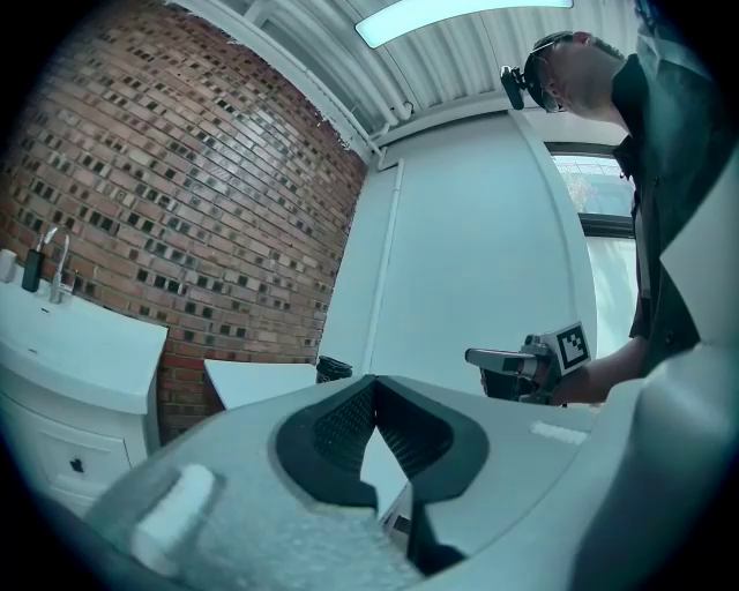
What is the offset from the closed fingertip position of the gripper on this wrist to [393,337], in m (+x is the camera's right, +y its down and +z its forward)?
(0.089, 0.182, 0.728)

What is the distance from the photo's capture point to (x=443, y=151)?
101.9 centimetres

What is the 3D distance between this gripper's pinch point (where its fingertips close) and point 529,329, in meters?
0.721

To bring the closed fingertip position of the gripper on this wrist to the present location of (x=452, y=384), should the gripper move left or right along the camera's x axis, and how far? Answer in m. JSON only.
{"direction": "right", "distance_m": 0.312}

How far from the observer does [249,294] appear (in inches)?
29.01

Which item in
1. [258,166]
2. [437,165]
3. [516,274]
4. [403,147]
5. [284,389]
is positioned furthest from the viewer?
[403,147]

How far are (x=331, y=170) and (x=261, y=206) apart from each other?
2.062 feet

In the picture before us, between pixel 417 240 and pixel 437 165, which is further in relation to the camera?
pixel 437 165

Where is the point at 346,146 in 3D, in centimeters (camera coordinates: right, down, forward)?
(-22.1, -120.3, 119.9)

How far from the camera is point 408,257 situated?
932 mm

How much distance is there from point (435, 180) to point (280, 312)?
123.3cm

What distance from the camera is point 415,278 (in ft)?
2.854

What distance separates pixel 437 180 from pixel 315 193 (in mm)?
785

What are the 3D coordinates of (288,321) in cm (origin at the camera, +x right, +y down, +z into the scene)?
(-47.9, 17.7, 91.2)

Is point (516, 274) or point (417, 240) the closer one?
point (516, 274)

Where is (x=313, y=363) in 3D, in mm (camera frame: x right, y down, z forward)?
(-392, 478, 1055)

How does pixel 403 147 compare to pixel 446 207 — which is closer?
pixel 446 207

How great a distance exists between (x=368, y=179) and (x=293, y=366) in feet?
5.049

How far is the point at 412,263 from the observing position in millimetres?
903

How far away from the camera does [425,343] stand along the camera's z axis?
2.440 feet

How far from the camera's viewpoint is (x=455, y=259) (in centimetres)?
78.1

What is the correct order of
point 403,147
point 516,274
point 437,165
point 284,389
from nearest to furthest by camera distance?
point 284,389 → point 516,274 → point 437,165 → point 403,147

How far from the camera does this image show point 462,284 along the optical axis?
0.728 m

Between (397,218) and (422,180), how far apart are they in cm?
33.8

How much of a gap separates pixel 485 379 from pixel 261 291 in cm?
93.6

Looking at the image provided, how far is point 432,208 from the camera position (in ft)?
3.074

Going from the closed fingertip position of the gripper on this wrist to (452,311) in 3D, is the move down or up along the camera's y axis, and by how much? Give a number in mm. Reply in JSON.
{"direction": "down", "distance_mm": 39}
